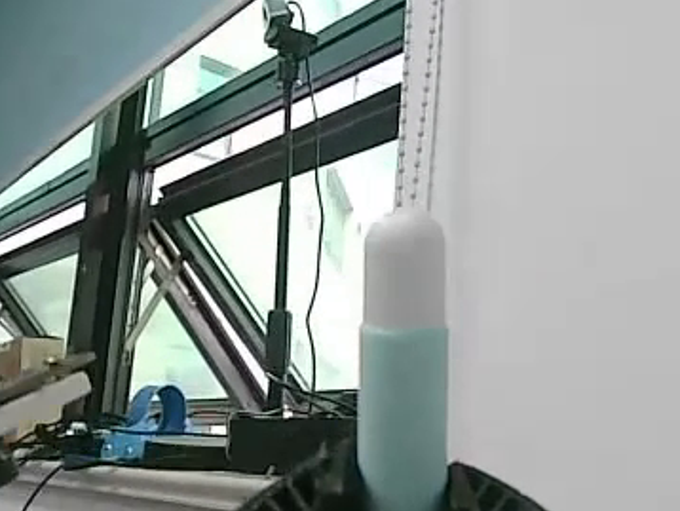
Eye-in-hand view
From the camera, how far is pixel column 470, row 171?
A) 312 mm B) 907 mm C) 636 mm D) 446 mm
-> C
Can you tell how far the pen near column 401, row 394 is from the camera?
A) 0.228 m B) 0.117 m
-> B
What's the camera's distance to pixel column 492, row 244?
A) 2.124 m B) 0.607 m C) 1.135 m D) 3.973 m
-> B
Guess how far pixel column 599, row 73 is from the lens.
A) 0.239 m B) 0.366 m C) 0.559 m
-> C
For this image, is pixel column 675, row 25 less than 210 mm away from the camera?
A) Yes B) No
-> B
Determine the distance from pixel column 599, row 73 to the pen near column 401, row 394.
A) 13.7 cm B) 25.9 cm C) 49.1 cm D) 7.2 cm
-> C
